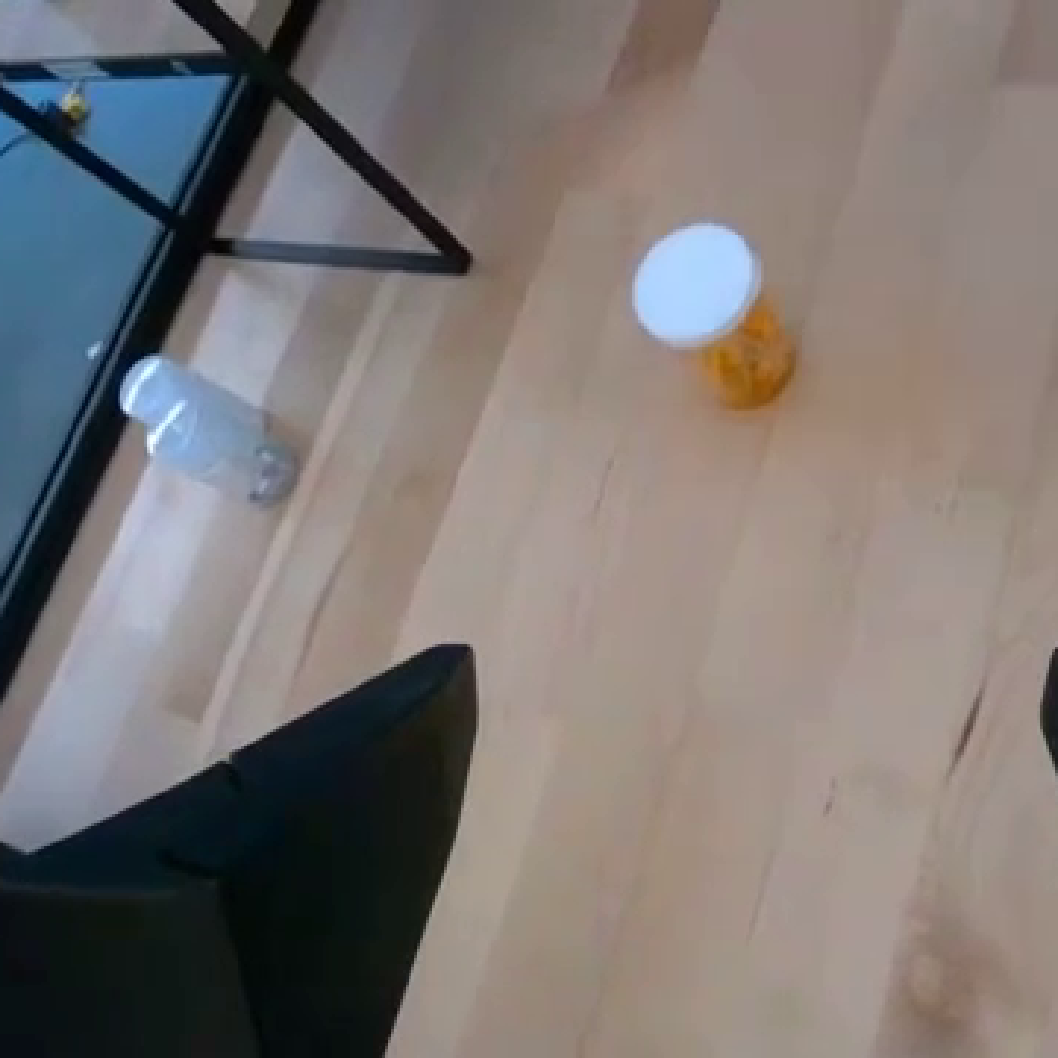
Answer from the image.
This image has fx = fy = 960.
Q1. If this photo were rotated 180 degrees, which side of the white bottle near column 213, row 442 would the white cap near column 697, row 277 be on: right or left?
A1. left

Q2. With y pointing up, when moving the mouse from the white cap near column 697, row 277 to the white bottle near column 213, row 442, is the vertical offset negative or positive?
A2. negative

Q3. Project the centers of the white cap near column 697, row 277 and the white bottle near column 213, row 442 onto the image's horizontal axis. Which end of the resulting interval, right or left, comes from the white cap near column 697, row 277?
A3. right

